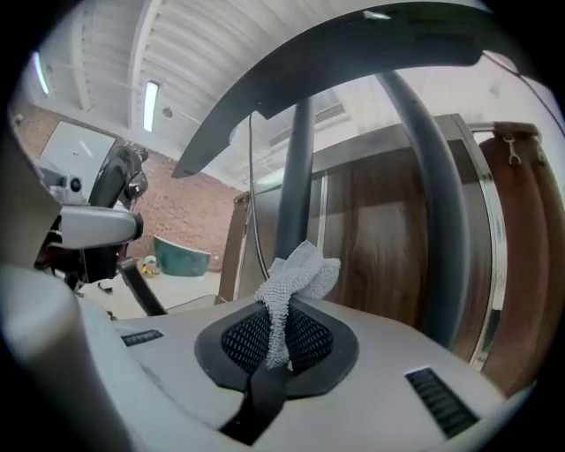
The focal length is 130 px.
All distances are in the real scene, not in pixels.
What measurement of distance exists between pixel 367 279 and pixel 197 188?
13.334 feet

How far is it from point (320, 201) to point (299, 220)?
194 mm

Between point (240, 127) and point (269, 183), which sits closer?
point (269, 183)

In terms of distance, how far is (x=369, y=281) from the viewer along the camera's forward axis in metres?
0.220

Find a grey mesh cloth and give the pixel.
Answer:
(296, 264)

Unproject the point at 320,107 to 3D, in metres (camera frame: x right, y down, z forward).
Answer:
(0.621, -1.909, 1.720)

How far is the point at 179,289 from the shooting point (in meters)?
1.782

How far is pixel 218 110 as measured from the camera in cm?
17.8

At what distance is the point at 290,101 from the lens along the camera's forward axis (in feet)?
0.546

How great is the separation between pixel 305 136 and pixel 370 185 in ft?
0.594

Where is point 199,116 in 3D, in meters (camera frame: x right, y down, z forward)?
(-1.661, -2.181, 1.991)

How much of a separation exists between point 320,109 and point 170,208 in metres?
3.822

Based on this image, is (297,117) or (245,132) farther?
(245,132)

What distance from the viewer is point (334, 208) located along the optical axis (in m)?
0.314

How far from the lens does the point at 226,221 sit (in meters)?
3.880

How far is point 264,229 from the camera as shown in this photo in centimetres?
50.9

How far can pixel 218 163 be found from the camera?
3.527 meters
